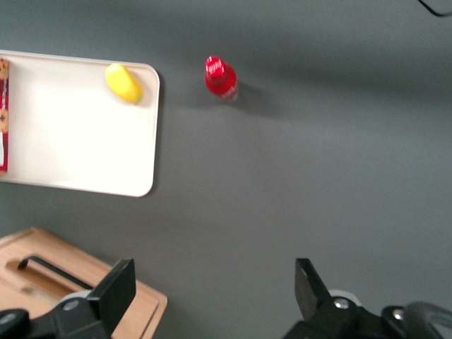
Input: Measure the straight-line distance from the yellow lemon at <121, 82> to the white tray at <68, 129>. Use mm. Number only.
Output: 172
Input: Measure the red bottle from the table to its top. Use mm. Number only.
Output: 180
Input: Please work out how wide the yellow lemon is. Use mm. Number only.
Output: 47
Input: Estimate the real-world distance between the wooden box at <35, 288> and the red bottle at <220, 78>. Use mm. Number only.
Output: 456
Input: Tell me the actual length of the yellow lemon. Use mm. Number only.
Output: 84
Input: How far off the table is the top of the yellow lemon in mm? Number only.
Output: 47
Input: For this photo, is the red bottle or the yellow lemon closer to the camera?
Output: red bottle
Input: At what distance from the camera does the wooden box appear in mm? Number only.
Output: 450
